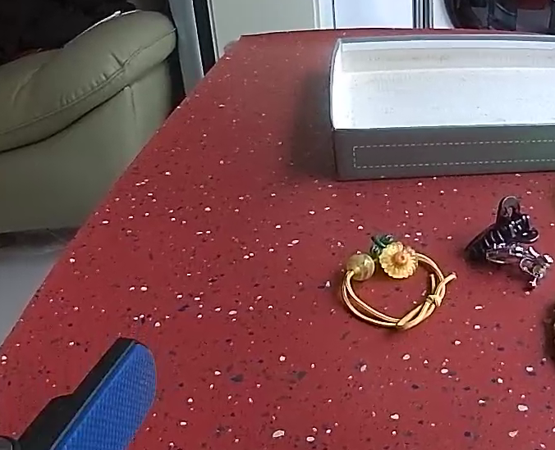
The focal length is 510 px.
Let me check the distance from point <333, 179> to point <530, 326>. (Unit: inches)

6.5 in

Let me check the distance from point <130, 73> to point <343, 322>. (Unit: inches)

34.6 in

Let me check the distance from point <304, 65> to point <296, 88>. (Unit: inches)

2.6 in

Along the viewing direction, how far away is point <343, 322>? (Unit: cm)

It's roughly 22.8 cm from the lens.

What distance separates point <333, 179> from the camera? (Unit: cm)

Its depth is about 33.0 cm.

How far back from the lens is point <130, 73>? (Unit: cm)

About 96.5 cm from the camera.

